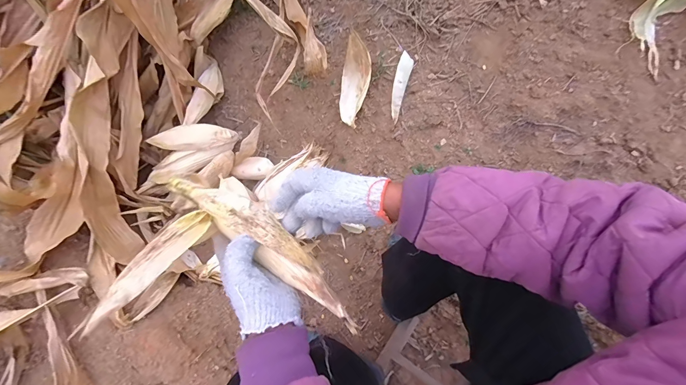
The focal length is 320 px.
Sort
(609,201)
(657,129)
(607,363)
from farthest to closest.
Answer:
(657,129)
(609,201)
(607,363)

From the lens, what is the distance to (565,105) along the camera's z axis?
0.64 meters

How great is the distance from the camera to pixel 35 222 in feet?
2.11

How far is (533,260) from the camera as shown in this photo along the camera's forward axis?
0.959 ft

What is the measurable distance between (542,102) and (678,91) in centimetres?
22.4

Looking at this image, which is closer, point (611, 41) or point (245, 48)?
point (611, 41)

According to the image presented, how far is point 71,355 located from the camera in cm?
60.6

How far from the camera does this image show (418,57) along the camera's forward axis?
74.4cm

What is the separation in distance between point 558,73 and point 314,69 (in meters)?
0.50

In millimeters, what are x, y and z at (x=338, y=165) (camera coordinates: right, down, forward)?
(-13, -69, 820)

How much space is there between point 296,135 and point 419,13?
16.38 inches

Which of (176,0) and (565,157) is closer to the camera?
(565,157)

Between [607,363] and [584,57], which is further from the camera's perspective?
[584,57]

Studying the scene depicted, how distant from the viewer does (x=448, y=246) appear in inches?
12.38

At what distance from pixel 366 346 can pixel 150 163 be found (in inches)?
28.43

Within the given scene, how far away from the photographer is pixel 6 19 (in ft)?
2.49

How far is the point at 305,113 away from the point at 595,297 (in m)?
0.70

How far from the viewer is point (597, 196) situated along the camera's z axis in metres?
0.28

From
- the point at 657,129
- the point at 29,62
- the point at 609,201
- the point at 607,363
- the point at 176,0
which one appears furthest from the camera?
the point at 176,0

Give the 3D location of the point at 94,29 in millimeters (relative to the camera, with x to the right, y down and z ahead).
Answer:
(-507, -334, 649)

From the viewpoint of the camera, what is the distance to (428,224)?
0.32 metres

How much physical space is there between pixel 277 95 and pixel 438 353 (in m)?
0.77

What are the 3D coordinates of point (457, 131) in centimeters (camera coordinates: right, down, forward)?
(25.6, -13.6, 71.1)
